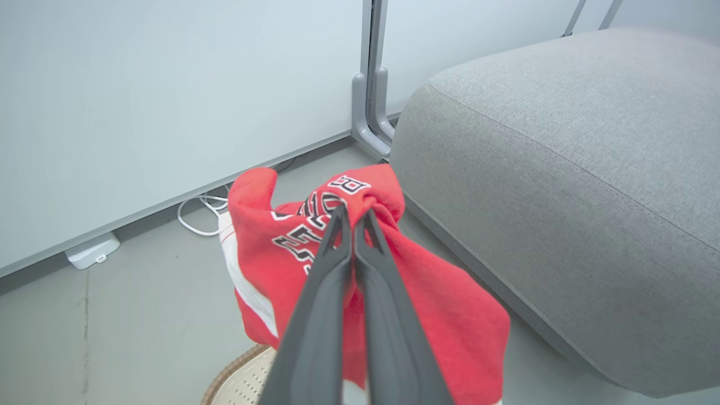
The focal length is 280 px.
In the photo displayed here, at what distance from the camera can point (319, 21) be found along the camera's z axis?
0.570 metres

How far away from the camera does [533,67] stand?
1.492ft

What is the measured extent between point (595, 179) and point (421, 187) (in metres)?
0.267

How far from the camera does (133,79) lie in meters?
0.441

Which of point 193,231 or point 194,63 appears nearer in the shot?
point 194,63

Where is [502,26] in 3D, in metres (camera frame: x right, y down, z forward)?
(0.487, -0.579, 0.918)

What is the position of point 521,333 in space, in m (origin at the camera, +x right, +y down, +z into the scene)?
(0.296, 0.255, 0.493)

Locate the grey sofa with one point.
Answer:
(563,169)

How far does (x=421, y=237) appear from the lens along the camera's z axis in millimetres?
644

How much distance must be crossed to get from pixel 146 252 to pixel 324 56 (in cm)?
59.8

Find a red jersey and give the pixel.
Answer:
(312,246)

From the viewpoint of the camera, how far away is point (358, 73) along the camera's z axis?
713mm

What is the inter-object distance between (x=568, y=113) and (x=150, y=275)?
0.797m

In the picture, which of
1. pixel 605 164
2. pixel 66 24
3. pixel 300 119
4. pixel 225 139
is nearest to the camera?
pixel 605 164

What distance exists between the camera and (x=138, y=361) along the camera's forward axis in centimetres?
44.8

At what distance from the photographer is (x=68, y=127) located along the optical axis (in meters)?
0.423

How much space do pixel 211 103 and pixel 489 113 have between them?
1.672 ft

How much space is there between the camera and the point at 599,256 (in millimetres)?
302

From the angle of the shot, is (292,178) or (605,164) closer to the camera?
(605,164)
